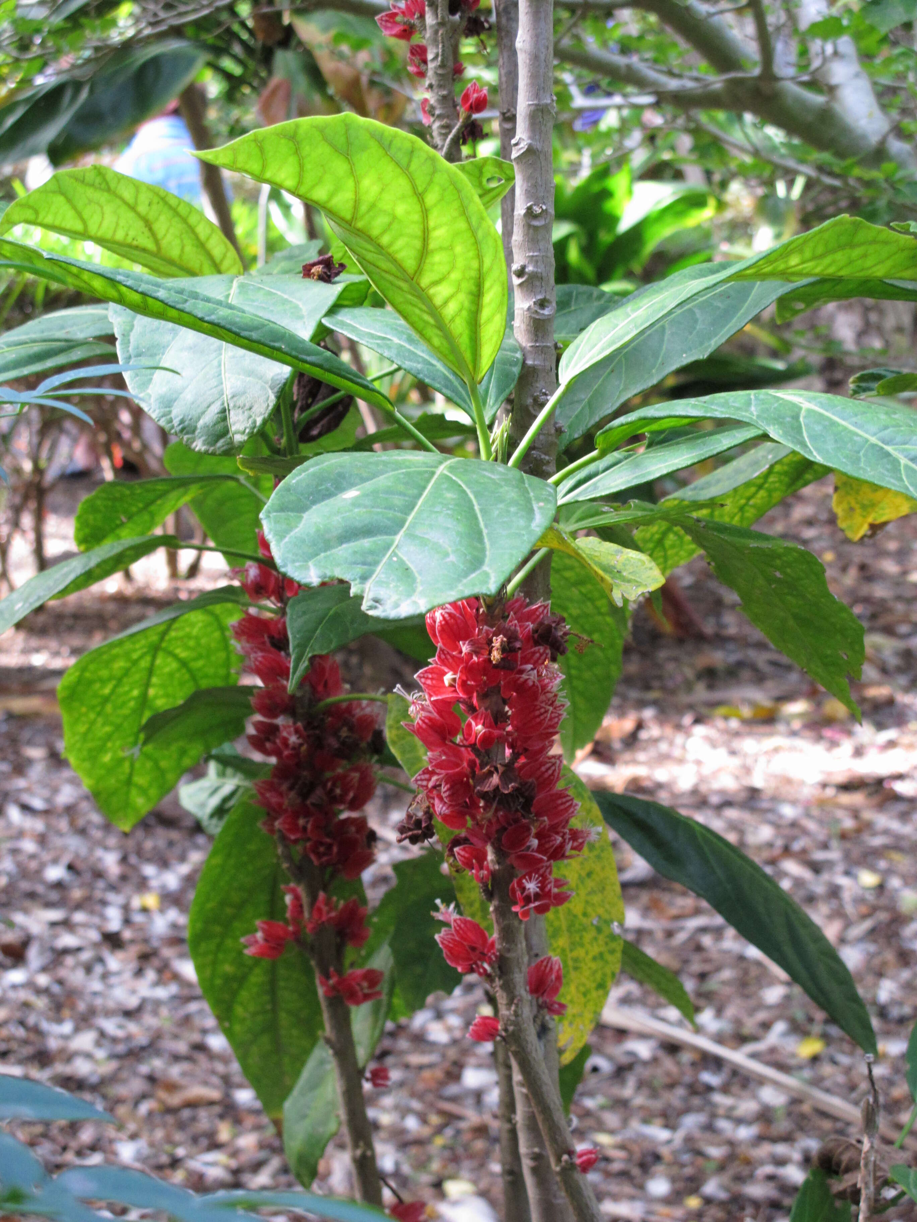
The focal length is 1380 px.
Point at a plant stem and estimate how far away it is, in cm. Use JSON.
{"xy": [536, 428], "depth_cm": 84.8}
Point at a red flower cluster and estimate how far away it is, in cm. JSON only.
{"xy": [499, 744], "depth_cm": 80.1}
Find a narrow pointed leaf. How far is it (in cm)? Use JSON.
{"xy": [394, 224], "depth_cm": 78.4}
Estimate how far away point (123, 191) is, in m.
0.922
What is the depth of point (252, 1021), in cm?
123.9
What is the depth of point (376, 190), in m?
0.769
